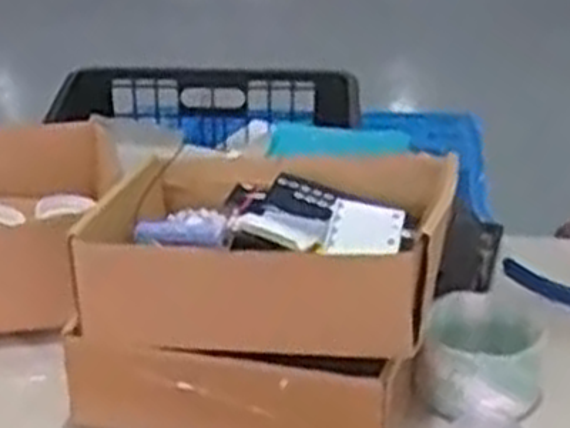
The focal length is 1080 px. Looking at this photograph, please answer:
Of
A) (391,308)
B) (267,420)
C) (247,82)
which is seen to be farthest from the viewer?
(247,82)

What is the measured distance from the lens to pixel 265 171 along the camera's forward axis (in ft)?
2.524

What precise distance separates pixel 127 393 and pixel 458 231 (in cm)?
25.4

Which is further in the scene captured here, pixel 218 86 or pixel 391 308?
pixel 218 86

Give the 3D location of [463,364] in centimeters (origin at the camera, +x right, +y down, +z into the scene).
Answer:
(11.3, 9.6, 69.3)

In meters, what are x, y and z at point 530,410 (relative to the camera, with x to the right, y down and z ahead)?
(0.158, 0.126, 0.703)

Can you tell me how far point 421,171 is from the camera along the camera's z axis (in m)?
0.746

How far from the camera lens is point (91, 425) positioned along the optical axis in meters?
0.693

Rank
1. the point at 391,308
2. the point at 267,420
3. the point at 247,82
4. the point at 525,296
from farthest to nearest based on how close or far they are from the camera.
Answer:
the point at 247,82 → the point at 525,296 → the point at 267,420 → the point at 391,308

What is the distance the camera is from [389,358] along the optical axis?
0.626 metres

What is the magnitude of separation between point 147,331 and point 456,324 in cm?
21.8

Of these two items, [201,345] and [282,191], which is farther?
[282,191]

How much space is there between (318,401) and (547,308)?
0.677ft

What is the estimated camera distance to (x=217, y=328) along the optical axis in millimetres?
648

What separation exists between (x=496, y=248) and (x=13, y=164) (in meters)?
0.418

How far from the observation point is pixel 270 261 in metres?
0.616

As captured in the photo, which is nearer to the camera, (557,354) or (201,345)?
(201,345)

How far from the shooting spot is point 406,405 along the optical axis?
70.7 cm

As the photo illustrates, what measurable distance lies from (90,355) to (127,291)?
5.5cm

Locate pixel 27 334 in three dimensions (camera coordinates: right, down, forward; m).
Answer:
(-0.187, 0.088, 0.778)

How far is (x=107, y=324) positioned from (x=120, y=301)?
1.9 cm

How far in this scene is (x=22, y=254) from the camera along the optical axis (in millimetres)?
745

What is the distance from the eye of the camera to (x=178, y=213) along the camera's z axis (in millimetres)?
780
